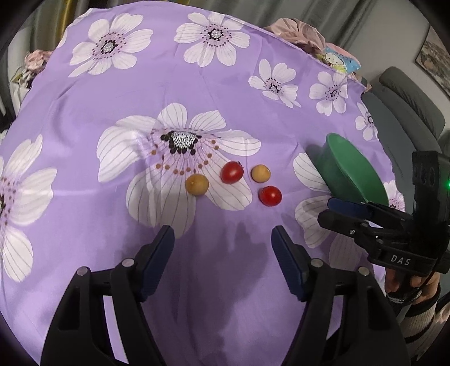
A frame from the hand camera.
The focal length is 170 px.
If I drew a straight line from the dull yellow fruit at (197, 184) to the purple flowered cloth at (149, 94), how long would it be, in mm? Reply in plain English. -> The real-world distance between the dull yellow fruit at (197, 184) and the purple flowered cloth at (149, 94) is approximately 237mm.
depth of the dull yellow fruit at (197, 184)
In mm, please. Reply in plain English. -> From the look of it, the dull yellow fruit at (197, 184) is 188mm from the camera.
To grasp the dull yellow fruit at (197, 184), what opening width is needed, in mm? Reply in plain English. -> Width-wise, the dull yellow fruit at (197, 184) comes in at 27mm.
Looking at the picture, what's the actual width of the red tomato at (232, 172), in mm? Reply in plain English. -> Width-wise, the red tomato at (232, 172) comes in at 30mm.
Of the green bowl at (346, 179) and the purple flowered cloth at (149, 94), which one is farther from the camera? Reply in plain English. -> In this photo, of the purple flowered cloth at (149, 94) and the green bowl at (346, 179), the more distant one is the purple flowered cloth.
